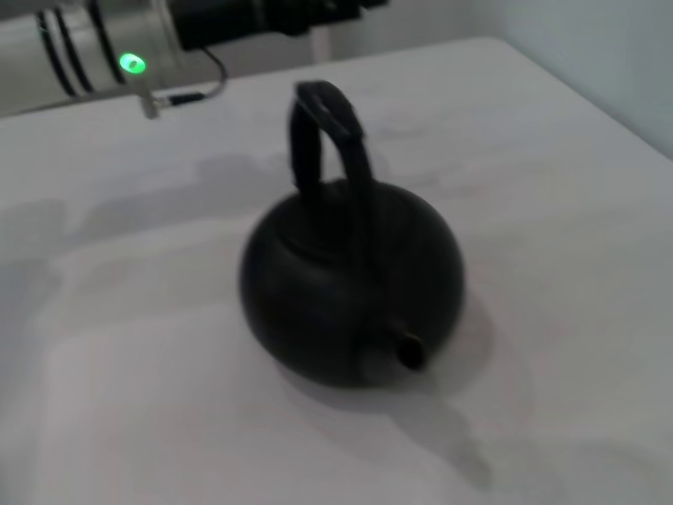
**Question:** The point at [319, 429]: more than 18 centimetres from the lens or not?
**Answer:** Yes

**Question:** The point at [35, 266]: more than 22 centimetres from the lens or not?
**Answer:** Yes

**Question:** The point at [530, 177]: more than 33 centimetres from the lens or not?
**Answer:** Yes

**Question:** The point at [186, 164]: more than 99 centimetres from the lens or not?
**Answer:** No

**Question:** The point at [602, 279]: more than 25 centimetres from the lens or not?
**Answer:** Yes

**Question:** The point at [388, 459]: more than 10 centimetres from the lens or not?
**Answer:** Yes

